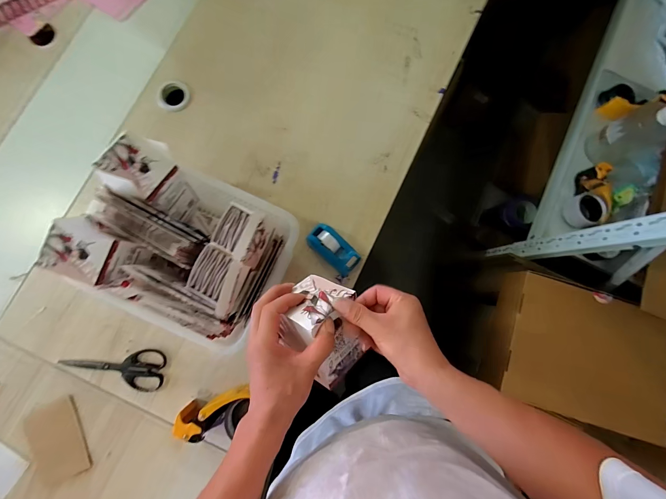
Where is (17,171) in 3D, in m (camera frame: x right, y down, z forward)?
(-0.711, -0.176, 0.683)

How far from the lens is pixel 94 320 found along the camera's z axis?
61.7 cm

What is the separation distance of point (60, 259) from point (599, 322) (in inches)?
45.61

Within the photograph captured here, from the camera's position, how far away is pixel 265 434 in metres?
0.328

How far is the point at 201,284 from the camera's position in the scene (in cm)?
51.6

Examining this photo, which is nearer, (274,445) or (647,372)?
(274,445)

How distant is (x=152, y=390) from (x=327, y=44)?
0.830 meters

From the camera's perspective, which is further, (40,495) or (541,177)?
(541,177)

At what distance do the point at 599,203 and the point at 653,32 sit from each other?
22.77 inches

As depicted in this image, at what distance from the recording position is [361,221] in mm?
663

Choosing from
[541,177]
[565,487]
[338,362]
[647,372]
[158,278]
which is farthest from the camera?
[541,177]

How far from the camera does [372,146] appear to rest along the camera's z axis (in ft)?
2.200

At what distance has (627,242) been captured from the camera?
22.69 inches

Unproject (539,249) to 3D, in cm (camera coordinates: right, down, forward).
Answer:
(54.6, -0.1, 80.3)

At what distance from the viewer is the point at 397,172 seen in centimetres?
67.2

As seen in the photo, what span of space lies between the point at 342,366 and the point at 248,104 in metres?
0.601

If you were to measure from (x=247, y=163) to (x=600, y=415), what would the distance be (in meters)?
1.121

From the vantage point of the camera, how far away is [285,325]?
39.3 cm

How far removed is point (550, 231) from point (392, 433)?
2.432ft

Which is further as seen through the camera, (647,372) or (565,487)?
(647,372)

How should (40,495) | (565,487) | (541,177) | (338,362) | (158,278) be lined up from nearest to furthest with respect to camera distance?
1. (565,487)
2. (338,362)
3. (158,278)
4. (40,495)
5. (541,177)

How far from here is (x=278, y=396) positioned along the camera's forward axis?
33.4cm

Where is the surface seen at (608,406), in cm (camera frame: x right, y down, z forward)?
(73.5, 41.9, 81.0)
